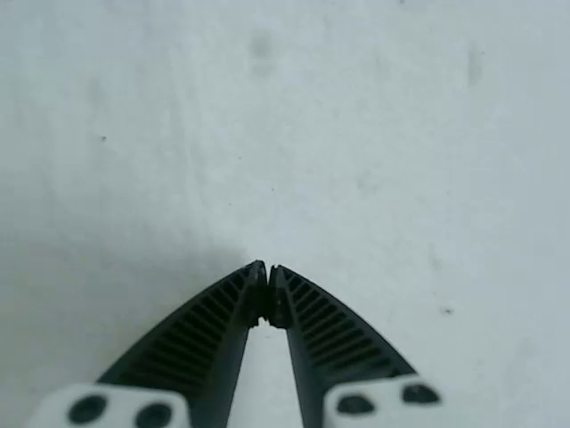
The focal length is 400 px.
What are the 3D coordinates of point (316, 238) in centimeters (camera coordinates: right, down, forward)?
(1.5, 1.2, 16.3)

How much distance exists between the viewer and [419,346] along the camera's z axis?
7.32 inches

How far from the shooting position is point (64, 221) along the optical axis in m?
0.13

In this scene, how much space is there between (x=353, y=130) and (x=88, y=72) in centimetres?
9.8

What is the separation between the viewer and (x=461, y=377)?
0.646ft

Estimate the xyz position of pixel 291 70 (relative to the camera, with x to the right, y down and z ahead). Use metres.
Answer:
(0.004, -0.052, 0.153)

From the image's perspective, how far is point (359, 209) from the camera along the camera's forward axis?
0.554 feet

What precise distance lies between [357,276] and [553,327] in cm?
13.1

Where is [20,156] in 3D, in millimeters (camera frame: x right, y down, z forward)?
(-79, -16, 124)

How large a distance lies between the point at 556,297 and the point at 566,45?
132mm

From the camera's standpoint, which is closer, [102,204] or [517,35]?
[102,204]

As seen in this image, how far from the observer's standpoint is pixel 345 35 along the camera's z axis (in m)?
0.16

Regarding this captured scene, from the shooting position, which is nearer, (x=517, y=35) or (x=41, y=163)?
(x=41, y=163)

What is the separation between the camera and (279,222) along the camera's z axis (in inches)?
6.16

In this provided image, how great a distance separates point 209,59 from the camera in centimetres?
14.2

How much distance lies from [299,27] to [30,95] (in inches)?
3.73

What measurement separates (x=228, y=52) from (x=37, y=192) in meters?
0.08

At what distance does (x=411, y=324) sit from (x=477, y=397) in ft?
0.20

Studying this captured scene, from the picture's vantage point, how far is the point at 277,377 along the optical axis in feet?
0.53

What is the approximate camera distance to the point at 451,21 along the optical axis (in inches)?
7.00
